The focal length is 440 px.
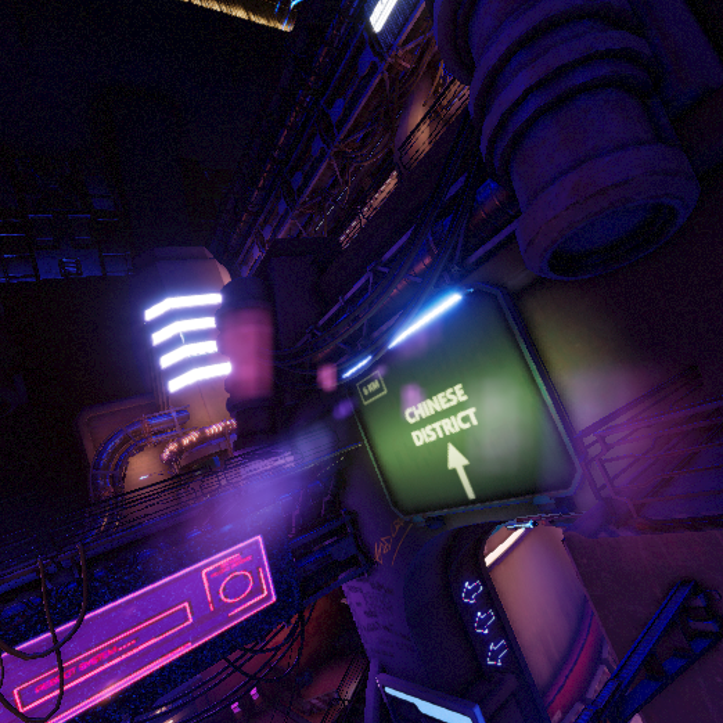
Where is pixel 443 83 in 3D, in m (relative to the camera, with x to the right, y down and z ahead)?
(6.20, -20.76, 34.66)

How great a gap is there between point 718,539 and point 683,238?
6.24 m

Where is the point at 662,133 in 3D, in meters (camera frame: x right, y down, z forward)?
(4.67, -3.51, 7.07)

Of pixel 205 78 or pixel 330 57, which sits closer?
pixel 330 57

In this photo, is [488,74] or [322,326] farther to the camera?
[322,326]

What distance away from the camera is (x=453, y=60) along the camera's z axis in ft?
32.8

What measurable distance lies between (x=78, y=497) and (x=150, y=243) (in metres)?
36.4

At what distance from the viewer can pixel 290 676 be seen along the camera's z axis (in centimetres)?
3098

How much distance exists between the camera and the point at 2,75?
53.7 m

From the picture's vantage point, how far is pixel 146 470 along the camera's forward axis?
144 ft

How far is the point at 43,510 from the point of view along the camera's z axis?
49.6 meters

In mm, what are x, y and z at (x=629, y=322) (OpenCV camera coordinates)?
(5668, -808, 9409)

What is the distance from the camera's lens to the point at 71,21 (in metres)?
54.5

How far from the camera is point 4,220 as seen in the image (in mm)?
58088

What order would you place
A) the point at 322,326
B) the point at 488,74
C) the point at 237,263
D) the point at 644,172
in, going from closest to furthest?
the point at 644,172 < the point at 488,74 < the point at 322,326 < the point at 237,263

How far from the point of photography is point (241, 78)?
67.6 meters

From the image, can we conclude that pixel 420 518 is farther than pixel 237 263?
No

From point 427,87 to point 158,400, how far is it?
124 feet

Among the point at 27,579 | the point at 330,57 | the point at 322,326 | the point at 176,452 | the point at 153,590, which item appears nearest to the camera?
the point at 27,579

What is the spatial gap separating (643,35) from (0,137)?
77.7 m

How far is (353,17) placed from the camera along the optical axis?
112 feet

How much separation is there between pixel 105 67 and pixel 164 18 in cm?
1135

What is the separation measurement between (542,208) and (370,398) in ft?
32.5
